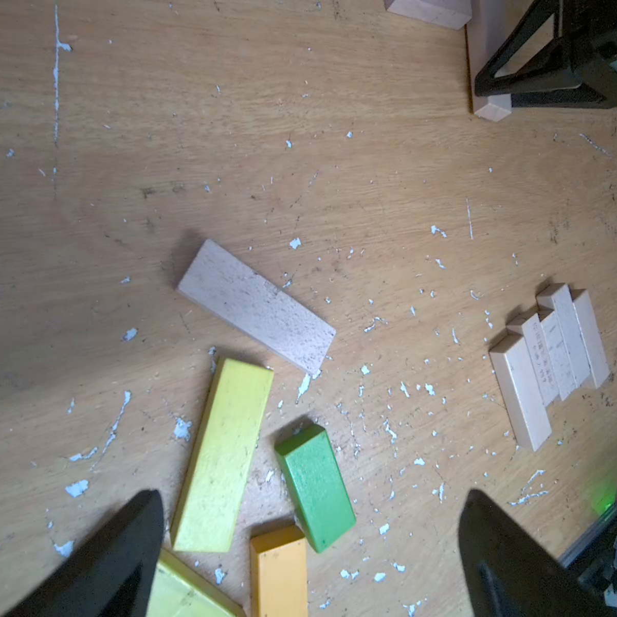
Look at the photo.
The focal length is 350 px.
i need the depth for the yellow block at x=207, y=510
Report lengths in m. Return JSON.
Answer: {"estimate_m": 0.174}
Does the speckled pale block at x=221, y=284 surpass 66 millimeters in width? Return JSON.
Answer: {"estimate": false}
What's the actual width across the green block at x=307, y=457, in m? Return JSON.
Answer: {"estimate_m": 0.032}
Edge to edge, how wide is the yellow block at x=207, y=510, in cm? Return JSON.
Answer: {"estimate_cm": 3.1}
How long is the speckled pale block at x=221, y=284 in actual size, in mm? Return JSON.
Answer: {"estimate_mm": 89}
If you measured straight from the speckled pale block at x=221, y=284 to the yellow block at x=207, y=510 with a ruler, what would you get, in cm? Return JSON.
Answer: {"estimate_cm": 10.7}
